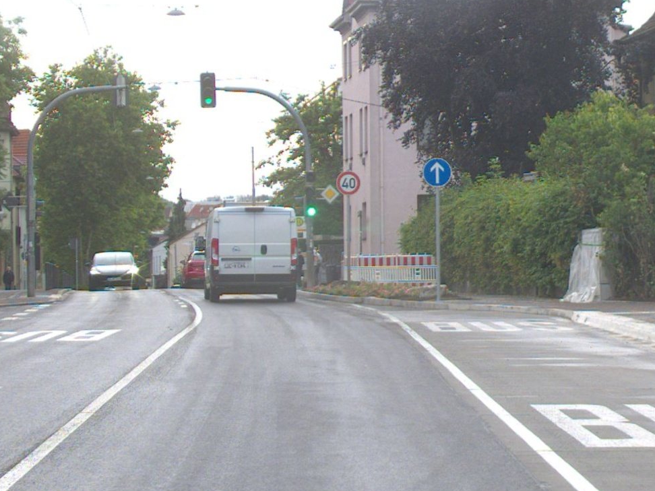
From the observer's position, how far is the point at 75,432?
17.6 m

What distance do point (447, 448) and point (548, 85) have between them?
5012cm

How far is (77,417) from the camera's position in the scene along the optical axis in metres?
19.2

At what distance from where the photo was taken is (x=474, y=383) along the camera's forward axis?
22.9m

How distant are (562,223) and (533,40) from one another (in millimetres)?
17641

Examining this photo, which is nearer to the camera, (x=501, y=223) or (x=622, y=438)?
(x=622, y=438)

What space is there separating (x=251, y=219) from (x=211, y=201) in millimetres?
1033

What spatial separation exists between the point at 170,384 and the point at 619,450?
7645 mm

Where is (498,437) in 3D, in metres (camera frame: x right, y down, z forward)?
(1.27, 1.42, 17.11)

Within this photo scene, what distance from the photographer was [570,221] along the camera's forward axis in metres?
48.0

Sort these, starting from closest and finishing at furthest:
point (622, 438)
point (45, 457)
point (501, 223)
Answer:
point (45, 457) → point (622, 438) → point (501, 223)

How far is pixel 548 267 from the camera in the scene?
50453 millimetres

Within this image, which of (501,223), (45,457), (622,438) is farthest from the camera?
(501,223)

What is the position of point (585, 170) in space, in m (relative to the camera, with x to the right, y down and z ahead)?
(5.23, -1.52, 46.56)

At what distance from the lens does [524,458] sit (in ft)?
50.8

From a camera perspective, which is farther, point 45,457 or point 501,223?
point 501,223

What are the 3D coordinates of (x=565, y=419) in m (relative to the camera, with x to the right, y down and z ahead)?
(1.93, 1.41, 18.66)

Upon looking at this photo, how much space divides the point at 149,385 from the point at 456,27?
45.6 m

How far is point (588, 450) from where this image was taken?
52.5 ft

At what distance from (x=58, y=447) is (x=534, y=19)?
51790 millimetres

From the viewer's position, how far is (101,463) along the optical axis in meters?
15.4

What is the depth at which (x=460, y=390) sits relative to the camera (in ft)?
72.2
